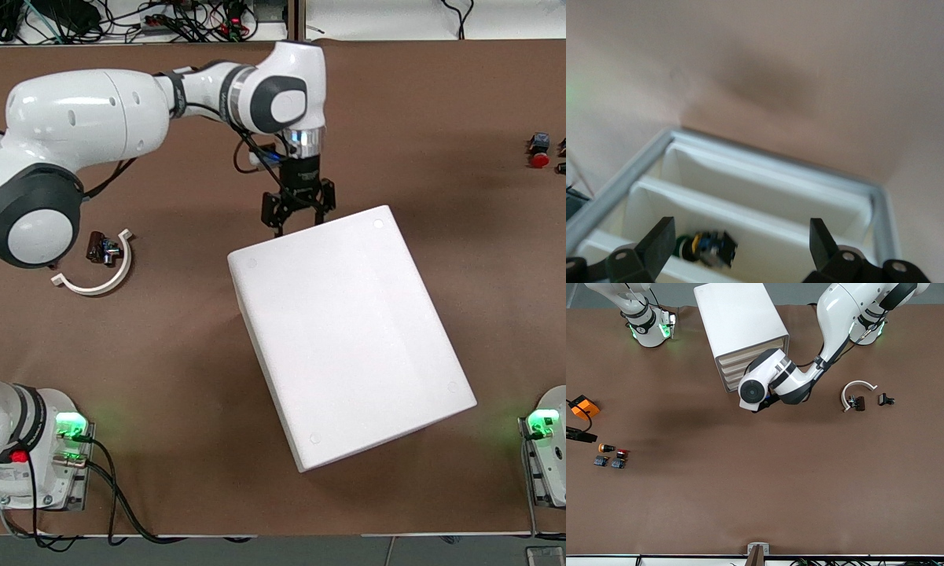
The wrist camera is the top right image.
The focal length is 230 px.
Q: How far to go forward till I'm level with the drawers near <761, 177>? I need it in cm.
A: Still 13 centimetres.
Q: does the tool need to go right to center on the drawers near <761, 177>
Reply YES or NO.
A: YES
